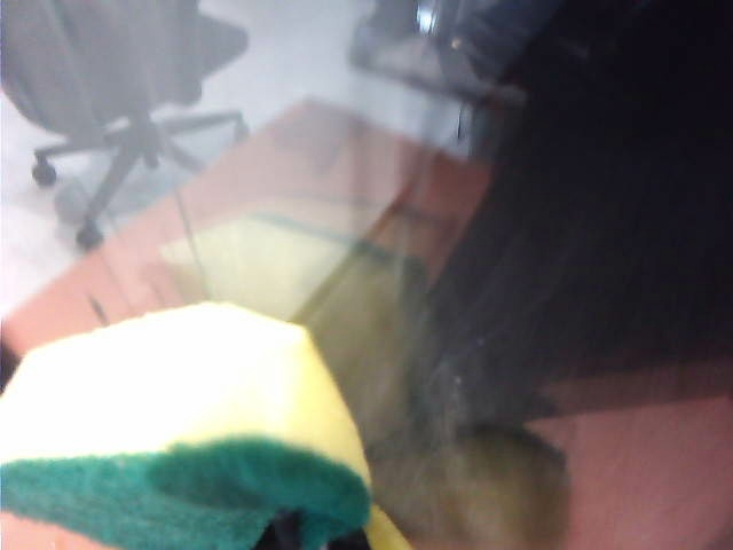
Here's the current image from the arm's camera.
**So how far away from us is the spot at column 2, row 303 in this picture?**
Approx. 47.1 cm

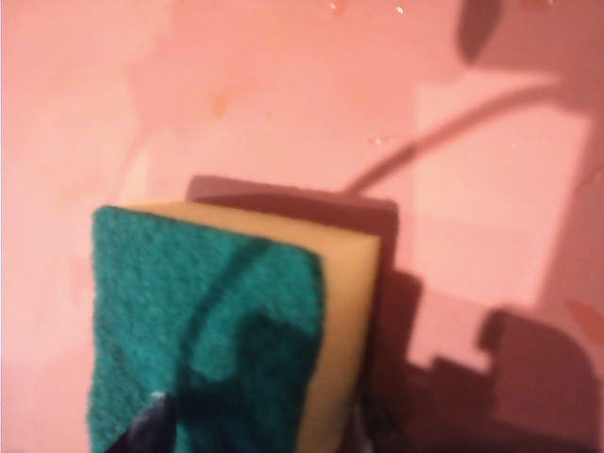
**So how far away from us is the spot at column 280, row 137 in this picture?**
Approx. 11.4 cm

